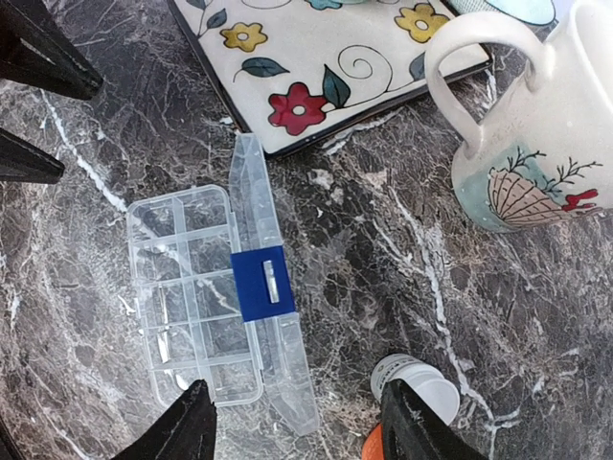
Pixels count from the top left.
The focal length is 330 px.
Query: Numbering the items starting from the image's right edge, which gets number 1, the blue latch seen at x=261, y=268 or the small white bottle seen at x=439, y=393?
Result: the small white bottle
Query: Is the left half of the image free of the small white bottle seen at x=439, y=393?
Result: yes
